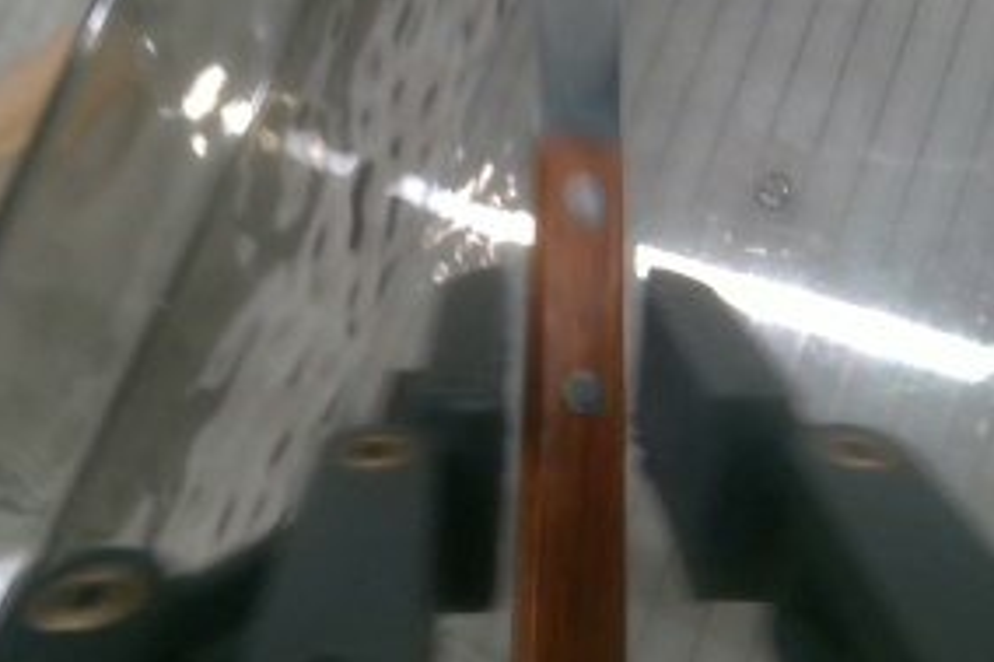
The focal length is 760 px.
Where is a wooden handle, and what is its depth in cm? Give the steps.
Location: (572, 495)
Endpoints: (526, 416), (621, 416)
Size in the image = 621 - 526 = 95 px
True size ≈ 1.1 cm
Distance from the camera = focal length × true size / size in the image = 760 × 1.1 / 95 = 8.8 cm
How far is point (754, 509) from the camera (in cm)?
7.2
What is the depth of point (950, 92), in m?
0.166
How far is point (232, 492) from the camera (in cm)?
17.7
